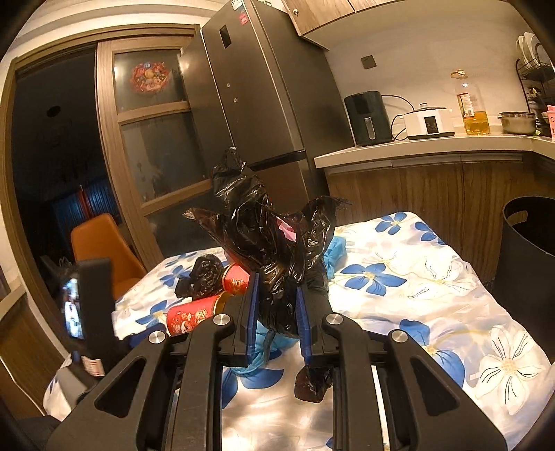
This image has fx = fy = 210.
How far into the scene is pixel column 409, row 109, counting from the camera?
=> 938mm
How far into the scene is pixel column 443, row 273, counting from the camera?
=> 234mm
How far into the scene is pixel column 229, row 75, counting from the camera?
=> 861mm
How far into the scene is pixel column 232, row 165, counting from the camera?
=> 130mm
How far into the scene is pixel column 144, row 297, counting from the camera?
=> 390mm
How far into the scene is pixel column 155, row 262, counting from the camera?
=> 1119mm
